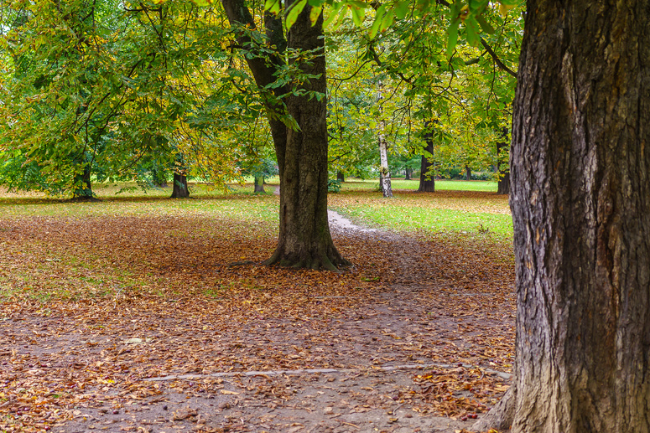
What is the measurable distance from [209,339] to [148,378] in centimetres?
129

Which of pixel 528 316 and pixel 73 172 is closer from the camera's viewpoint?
pixel 528 316

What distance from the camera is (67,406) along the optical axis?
4279 mm

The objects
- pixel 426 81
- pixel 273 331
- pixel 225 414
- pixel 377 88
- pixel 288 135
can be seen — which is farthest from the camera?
pixel 377 88

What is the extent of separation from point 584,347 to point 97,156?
29.1ft

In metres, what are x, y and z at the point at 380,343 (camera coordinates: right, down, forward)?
(0.60, 1.39, 6.20)

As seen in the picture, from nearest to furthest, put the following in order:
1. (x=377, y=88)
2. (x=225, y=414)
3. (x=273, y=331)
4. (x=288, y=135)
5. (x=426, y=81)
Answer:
(x=225, y=414)
(x=273, y=331)
(x=426, y=81)
(x=288, y=135)
(x=377, y=88)

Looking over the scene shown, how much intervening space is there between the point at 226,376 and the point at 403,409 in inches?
65.8

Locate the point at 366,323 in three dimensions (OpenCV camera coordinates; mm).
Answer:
(508, 1338, 7056)

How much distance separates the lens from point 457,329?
684cm

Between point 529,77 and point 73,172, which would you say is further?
point 73,172

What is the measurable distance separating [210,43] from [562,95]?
6133 mm

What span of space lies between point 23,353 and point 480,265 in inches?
333

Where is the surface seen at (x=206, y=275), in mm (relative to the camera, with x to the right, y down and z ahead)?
(-2102, 1042, 9923)

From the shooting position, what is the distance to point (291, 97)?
9.86 meters

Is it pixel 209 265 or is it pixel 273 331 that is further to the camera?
pixel 209 265

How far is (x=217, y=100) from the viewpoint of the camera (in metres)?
9.35

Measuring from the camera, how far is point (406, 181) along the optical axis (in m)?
64.4

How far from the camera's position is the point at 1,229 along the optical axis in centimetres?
1474

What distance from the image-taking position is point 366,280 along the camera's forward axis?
9.67 m

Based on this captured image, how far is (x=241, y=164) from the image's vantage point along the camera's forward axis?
423 inches

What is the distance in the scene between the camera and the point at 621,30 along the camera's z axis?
2990mm

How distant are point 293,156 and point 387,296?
9.93 feet
